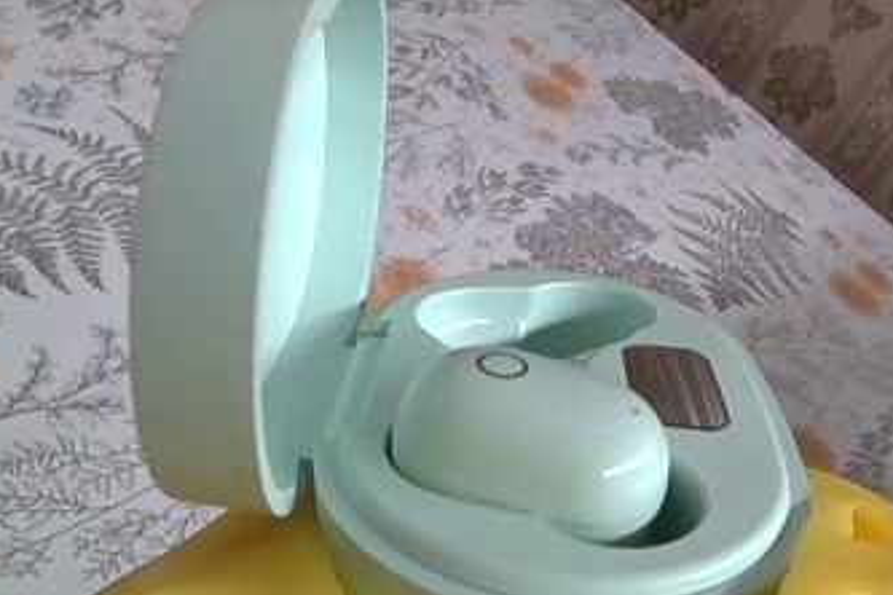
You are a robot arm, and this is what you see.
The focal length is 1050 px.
Prompt: Ranking the objects by how close they appear to the image's bottom edge, closest first, does the lid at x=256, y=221 rank above the seated earbud at x=518, y=432?
Response: no

Prompt: Name the side of the lid where the seated earbud at x=518, y=432 is, left or right.
Response: right

Prompt: In a left-right flipped copy of this picture, which side would the seated earbud at x=518, y=432 be on relative to the lid, left or right?
Response: left

